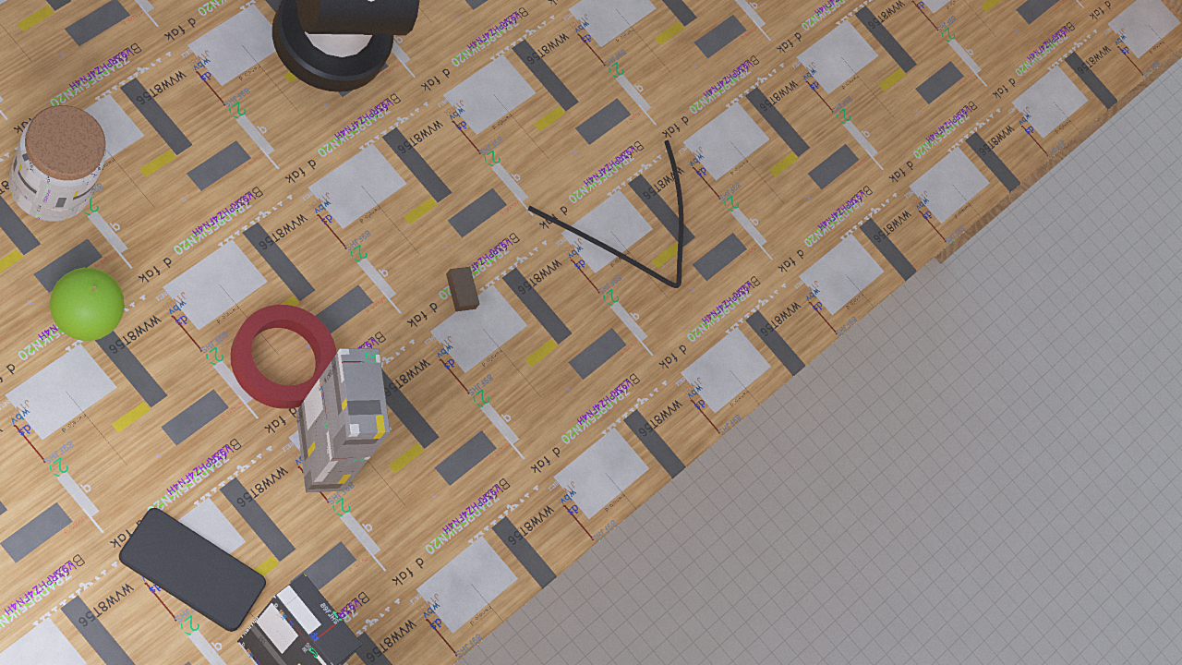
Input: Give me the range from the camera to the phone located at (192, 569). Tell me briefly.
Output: Around 2.57m.
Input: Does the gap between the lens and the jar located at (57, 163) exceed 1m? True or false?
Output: true
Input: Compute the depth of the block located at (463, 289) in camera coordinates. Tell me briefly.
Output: I'd say 2.79m.
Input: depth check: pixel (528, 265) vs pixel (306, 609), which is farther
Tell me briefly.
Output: Pixel (528, 265) is the more distant one.
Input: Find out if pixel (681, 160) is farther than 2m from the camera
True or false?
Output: true
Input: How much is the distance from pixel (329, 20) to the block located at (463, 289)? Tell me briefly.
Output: 0.33m or so.
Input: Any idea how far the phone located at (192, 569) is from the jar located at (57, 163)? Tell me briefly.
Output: approx 0.44m
